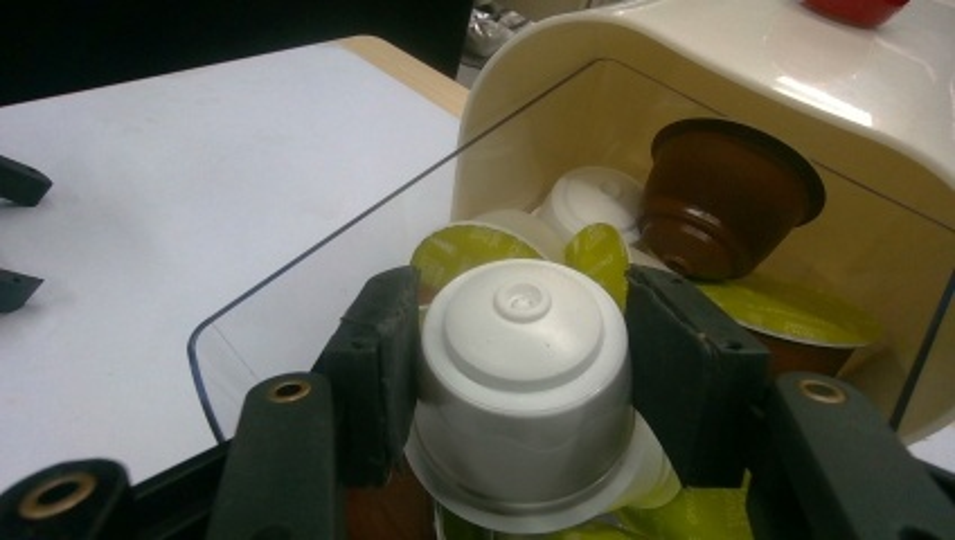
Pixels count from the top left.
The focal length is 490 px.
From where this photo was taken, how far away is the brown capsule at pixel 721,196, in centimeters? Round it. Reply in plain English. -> The brown capsule at pixel 721,196 appears at a camera distance of 14 centimeters.
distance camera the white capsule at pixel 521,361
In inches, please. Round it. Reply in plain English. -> The white capsule at pixel 521,361 lies at roughly 3 inches from the camera.
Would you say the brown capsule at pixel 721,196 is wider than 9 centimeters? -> no
